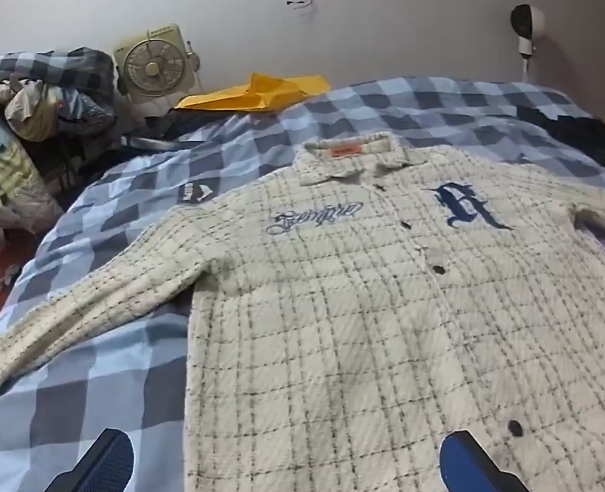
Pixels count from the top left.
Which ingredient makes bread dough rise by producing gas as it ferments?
Yeast
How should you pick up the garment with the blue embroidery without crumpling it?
Grip it gently by both shoulders and lift it slowly so that it hangs straight.
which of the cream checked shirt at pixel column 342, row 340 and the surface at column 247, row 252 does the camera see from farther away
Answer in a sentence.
Out of the cream checked shirt at pixel column 342, row 340 and the surface at column 247, row 252, the one further from the camera is the surface at column 247, row 252.
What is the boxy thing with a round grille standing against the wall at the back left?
An electric fan
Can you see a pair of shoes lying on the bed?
No, I can't see any shoes on the bed.
